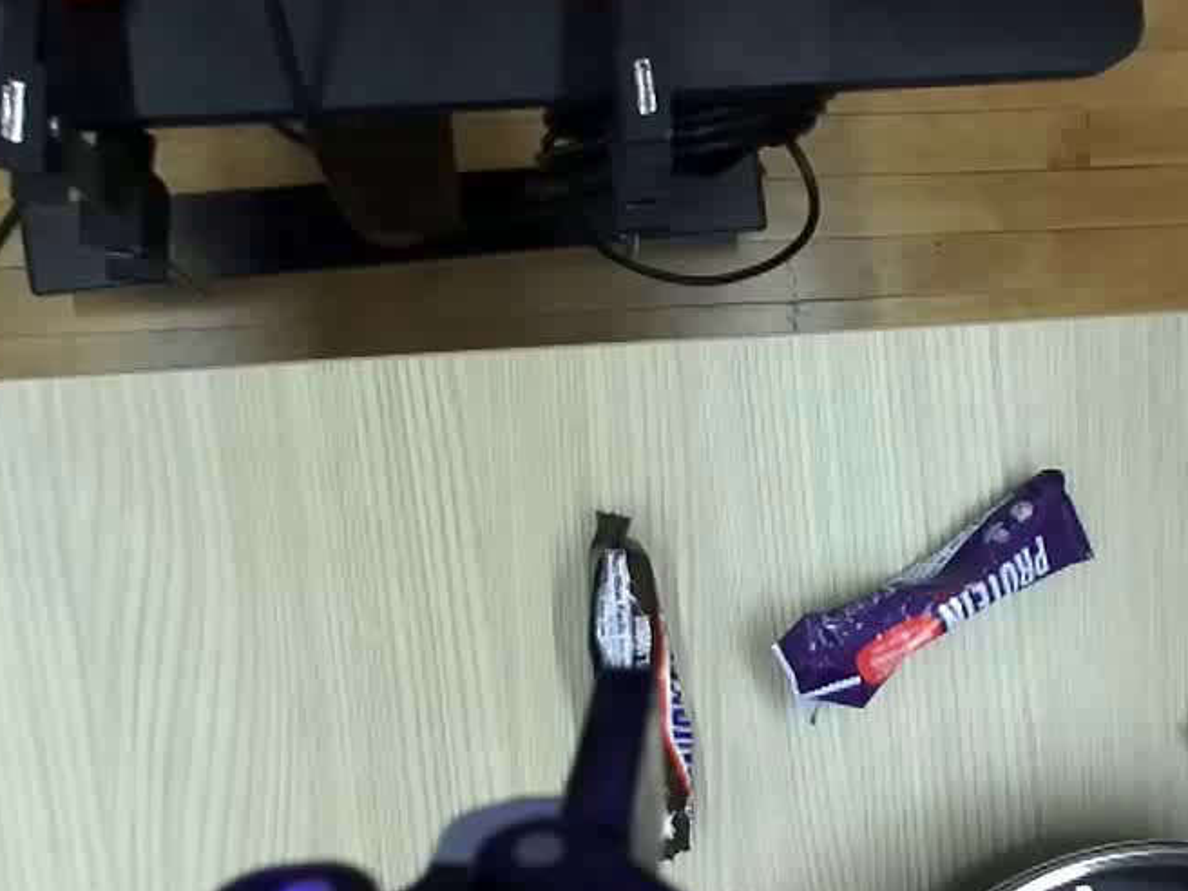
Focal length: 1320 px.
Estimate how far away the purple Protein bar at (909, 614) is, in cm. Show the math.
Physical size ≈ 14.1 cm
Opposite edges: (791, 687), (1076, 512)
Size in the image = √((1076 - 791)² + (687 - 512)²) = 334 px
Distance from the camera = focal length × physical size / size in the image = 1320 × 14.1 / 334 = 55.7 cm
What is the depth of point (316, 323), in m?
1.184
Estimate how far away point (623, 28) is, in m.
0.506
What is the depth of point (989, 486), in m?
0.559
